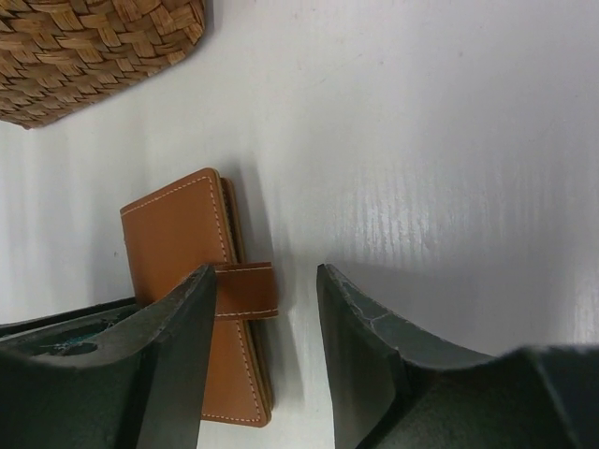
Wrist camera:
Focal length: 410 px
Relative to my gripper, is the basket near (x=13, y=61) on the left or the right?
Left.
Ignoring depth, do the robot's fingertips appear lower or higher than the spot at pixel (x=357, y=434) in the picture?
Higher.
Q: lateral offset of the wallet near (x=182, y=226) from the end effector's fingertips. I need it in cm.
Left 3.6 centimetres.
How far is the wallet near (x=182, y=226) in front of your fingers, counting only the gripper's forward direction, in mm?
30 millimetres.
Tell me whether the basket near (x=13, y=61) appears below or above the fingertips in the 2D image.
Above.
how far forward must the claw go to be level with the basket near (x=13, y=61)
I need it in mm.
82 millimetres.
